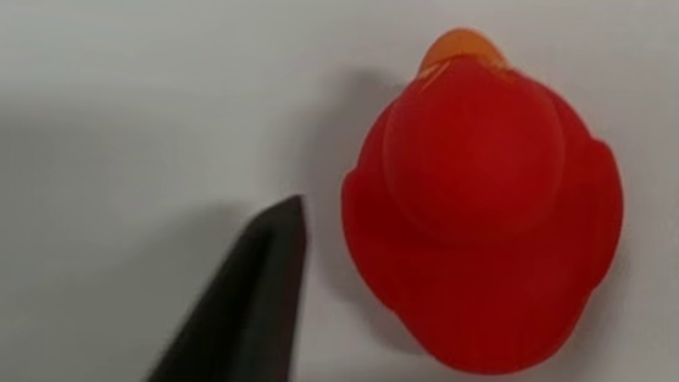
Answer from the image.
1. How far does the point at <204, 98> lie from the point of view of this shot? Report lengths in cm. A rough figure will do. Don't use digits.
Sixteen centimetres
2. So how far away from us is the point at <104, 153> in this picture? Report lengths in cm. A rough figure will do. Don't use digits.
Sixteen centimetres
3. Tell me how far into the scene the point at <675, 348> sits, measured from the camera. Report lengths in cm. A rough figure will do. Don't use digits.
Fourteen centimetres
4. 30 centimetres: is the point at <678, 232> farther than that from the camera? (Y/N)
N
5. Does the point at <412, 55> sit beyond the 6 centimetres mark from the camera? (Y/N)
Y
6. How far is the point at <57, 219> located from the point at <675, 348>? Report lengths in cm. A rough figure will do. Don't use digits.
Twelve centimetres
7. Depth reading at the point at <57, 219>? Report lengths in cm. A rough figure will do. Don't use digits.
Sixteen centimetres
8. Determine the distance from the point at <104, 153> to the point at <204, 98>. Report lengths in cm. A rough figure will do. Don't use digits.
Two centimetres
